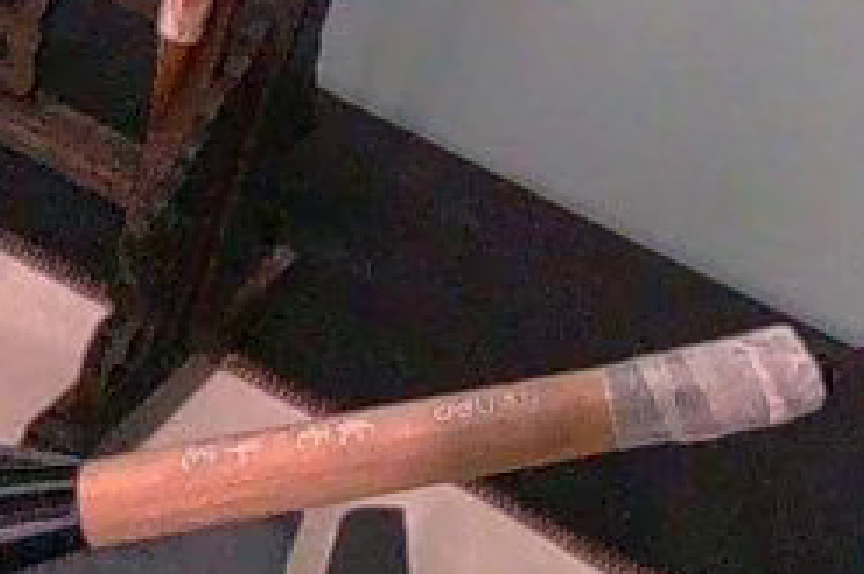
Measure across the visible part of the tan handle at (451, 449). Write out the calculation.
Actual size ≈ 1.1 cm
Edge pixels: (441, 396), (458, 482)
Size in the image = √((458 - 441)² + (482 - 396)²) = 88 px
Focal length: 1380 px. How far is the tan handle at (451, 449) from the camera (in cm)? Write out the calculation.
Depth = focal length · actual size / size in the image = 1380 · 1.1 / 88 = 17.3 cm
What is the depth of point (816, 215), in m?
0.468
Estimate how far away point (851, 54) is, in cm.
44.5
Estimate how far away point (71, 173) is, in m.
0.309
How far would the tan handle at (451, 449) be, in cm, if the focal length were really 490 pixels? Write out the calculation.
Depth = focal length · actual size / size in the image = 490 · 1.1 / 88 = 6.1 cm
